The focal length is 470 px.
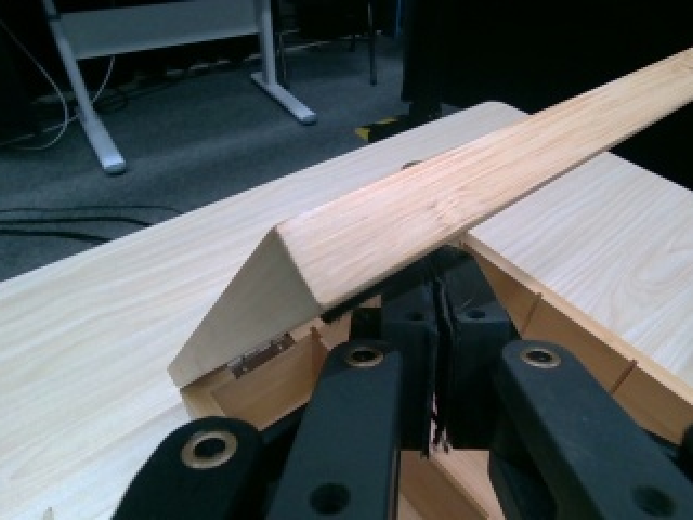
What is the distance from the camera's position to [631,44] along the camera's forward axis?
100.8 cm

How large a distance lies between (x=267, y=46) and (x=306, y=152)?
1.976 ft

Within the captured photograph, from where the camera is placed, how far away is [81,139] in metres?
1.820

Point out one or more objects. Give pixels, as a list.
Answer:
- lid (488, 185)

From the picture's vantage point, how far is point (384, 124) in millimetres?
1964

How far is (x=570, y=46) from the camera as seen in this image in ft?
3.760

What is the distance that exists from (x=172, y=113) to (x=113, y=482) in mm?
1951

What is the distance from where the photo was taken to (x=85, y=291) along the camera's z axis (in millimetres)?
409

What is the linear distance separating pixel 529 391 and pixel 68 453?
33.1 cm

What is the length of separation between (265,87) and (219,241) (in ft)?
6.251

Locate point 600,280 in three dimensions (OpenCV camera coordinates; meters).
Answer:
(0.244, 0.020, 0.431)

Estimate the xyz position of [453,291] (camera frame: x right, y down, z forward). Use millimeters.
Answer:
(20, 6, 86)

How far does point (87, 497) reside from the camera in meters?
0.287

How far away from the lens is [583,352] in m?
0.297

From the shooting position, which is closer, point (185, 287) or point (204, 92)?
point (185, 287)

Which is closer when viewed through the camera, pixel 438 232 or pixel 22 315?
pixel 438 232

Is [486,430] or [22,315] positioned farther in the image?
[22,315]

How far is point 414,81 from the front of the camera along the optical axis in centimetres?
174.1
